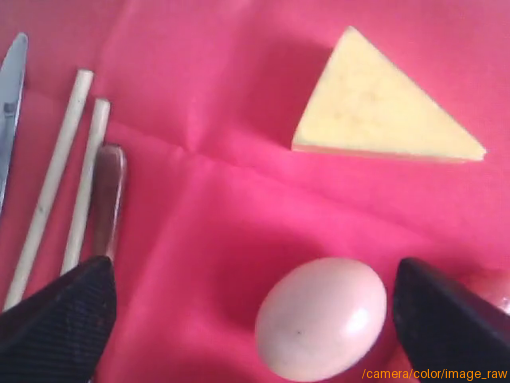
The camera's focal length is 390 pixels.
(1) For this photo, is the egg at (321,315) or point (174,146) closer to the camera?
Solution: the egg at (321,315)
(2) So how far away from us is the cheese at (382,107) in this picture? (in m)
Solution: 0.144m
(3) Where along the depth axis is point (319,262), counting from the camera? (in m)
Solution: 0.159m
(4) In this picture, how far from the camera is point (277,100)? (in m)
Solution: 0.183m
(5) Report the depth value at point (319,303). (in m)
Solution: 0.145m
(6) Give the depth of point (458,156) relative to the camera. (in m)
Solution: 0.140m
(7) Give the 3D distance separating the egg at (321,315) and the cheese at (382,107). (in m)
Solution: 0.079m
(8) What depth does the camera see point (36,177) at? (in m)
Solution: 0.206m
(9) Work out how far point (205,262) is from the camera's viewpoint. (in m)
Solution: 0.188m
